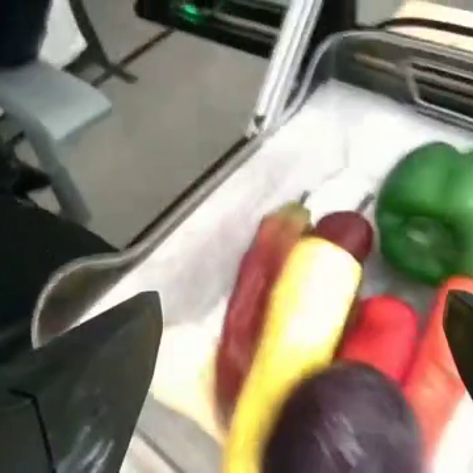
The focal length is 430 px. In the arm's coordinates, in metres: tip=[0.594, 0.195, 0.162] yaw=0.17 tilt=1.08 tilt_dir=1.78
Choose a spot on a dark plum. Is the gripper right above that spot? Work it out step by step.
Dark plum: pixel (344, 419)
Where the gripper would land: (305, 391)
Error right in the picture: about 0.012 m
Error up in the picture: about -0.011 m
Picture right, in the arm's axes = (cos(yaw), sin(yaw)) = (cos(0.17), sin(0.17)) = (0.986, 0.169)
Picture up, in the arm's axes = (-sin(yaw), cos(yaw)) = (-0.169, 0.986)
Move = error right * picture right + error up * picture up = 0.012 * (0.986, 0.169) + (-0.011) * (-0.169, 0.986) = (0.014, -0.009) m
New position = tip + move = (0.594, 0.195) + (0.014, -0.009) = (0.608, 0.186) m
Distance to move = sqrt(0.014^2 + (-0.009)^2) = 0.017 m
Lined up (within 0.02 m)? 0.017 < 0.02, so yes
